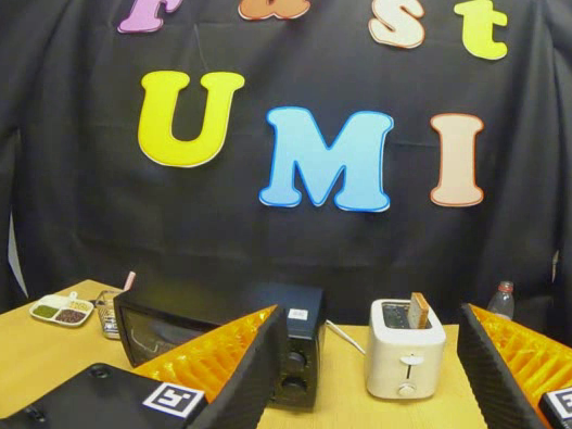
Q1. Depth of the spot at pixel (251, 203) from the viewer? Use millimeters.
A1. 967 millimeters

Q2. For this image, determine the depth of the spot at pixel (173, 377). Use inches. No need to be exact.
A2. 4 inches

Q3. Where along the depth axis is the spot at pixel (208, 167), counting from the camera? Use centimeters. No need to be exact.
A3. 96 centimeters

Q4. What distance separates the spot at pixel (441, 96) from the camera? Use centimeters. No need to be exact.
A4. 91 centimeters

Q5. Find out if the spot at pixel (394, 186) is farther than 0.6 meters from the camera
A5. yep

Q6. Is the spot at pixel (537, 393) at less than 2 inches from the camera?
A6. nope

